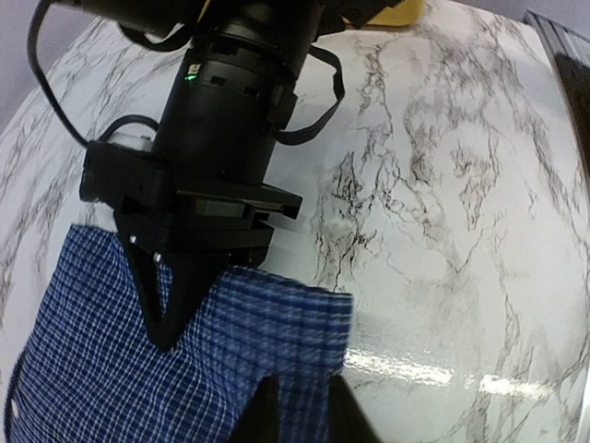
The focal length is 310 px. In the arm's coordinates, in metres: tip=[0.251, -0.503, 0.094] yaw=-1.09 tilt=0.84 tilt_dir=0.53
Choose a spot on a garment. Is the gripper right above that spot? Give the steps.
Garment: pixel (93, 382)
Going straight down, the gripper lands at: (312, 375)
Offset right in the image ≈ -0.147 m
Offset up in the image ≈ -0.019 m
Image right, in the arm's axes = (cos(yaw), sin(yaw)) = (cos(-1.09), sin(-1.09)) = (0.462, -0.887)
Image up, in the arm's axes = (-sin(yaw), cos(yaw)) = (0.887, 0.462)
Move = offset right × image right + offset up × image up = -0.147 × (0.462, -0.887) + (-0.019) × (0.887, 0.462) = (-0.085, 0.122) m
Goal = tip + move = (0.251, -0.503) + (-0.085, 0.122) = (0.166, -0.381) m
Distance to move = √((-0.085)² + 0.122²) = 0.149 m
Lined up (within 0.02 m)? 0.149 ≥ 0.02, so no
